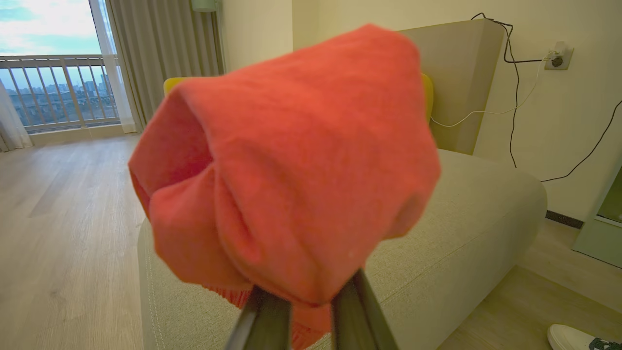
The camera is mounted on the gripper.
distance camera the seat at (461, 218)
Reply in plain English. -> I'd say 19.0 inches.
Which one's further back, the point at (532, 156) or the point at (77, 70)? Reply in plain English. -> Probably the point at (77, 70).
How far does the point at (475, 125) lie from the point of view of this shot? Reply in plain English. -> Somewhere near 49.2 inches.
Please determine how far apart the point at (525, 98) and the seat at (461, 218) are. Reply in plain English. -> 41.3 inches or so.
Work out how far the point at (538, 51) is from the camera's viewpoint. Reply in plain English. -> That's 41.0 inches.
